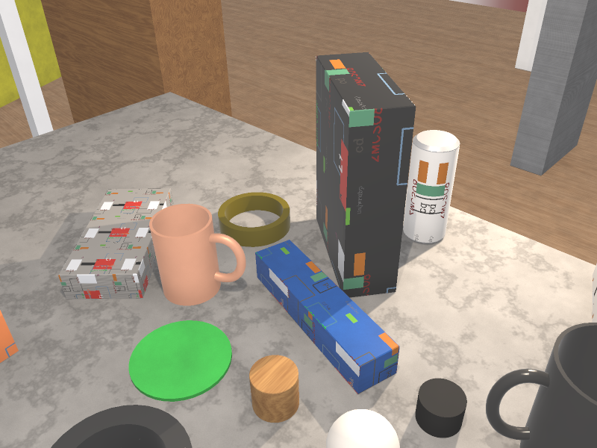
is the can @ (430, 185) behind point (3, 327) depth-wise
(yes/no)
Yes
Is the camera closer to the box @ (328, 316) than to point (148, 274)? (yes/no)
Yes
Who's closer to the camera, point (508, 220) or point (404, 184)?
Point (404, 184)
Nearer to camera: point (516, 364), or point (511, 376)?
Point (511, 376)
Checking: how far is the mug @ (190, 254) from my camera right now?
55.6 cm
